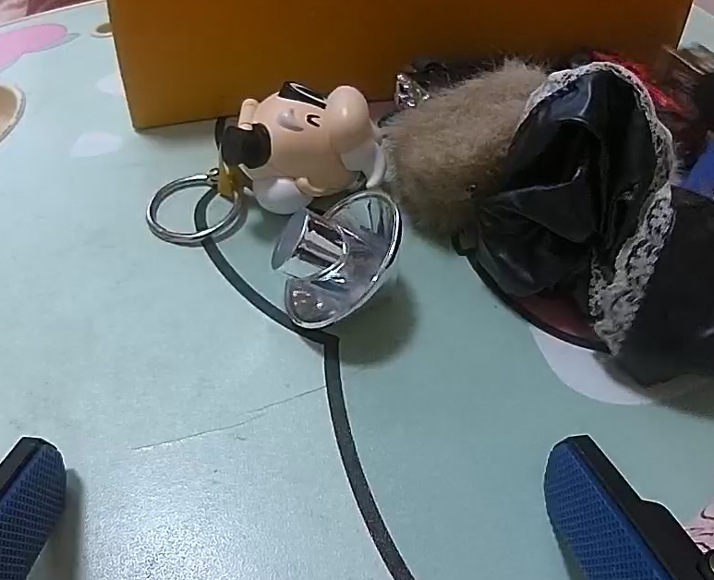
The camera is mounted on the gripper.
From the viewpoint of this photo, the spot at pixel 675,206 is 12.1 centimeters away.
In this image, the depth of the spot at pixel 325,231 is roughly 13.5 centimeters.
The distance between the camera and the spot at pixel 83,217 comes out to 16.9 centimeters.
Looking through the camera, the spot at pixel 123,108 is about 21.0 centimeters away.
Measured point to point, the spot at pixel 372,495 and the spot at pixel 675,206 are 9.8 centimeters apart.
